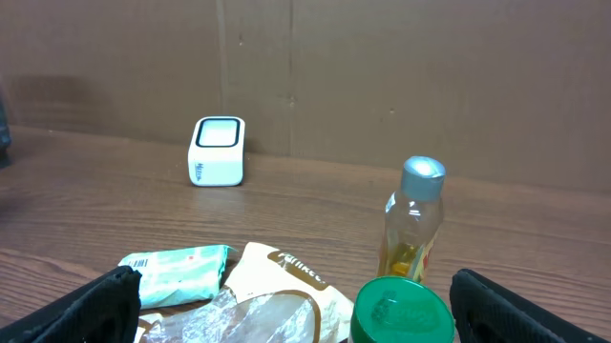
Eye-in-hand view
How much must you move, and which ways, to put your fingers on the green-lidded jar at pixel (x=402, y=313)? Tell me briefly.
That's 66 mm to the right, 102 mm down and 76 mm forward.
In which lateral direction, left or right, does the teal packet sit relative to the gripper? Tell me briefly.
The teal packet? left.
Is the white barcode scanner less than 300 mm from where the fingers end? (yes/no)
No.
